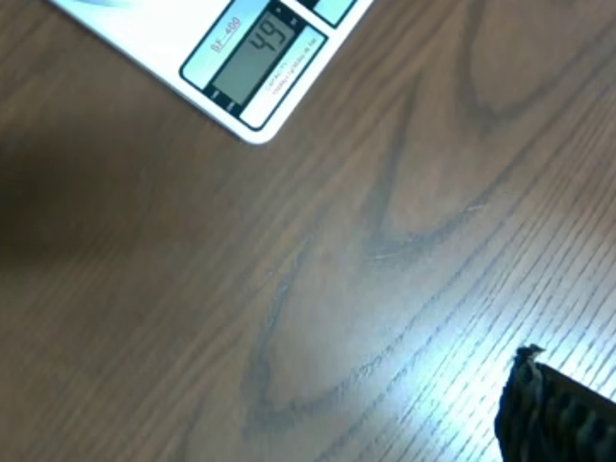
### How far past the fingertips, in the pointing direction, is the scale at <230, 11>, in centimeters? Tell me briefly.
The along-axis distance from the fingertips to the scale at <230, 11> works out to 24.9 centimeters.

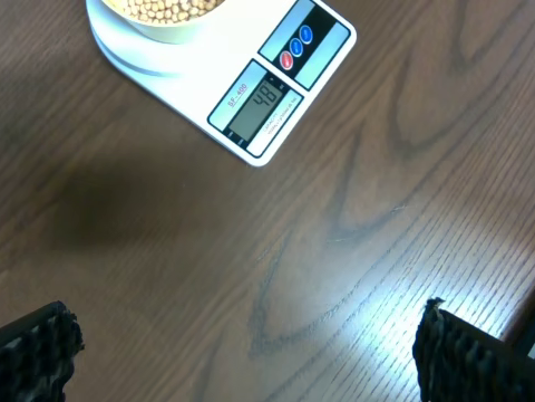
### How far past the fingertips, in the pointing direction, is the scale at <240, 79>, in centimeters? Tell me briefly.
The along-axis distance from the fingertips to the scale at <240, 79> works out to 24.9 centimeters.

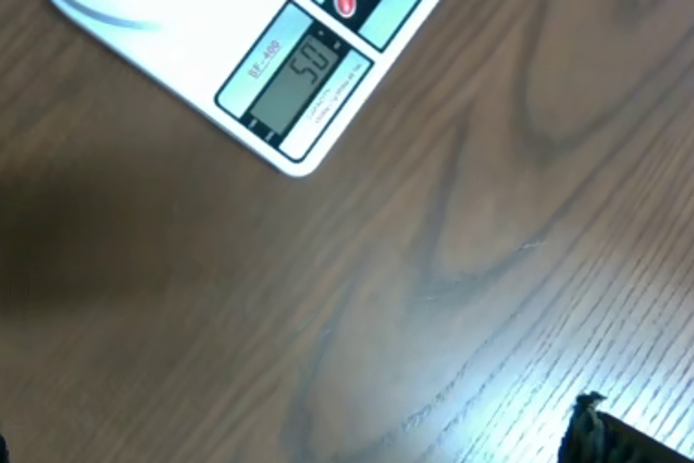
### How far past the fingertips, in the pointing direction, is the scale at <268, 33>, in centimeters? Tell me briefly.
The along-axis distance from the fingertips to the scale at <268, 33> works out to 24.9 centimeters.

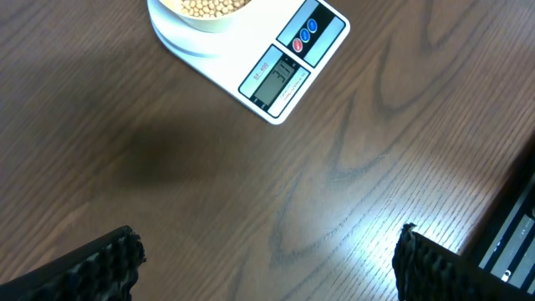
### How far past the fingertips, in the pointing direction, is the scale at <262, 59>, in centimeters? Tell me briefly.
The along-axis distance from the fingertips to the scale at <262, 59> works out to 24.8 centimeters.

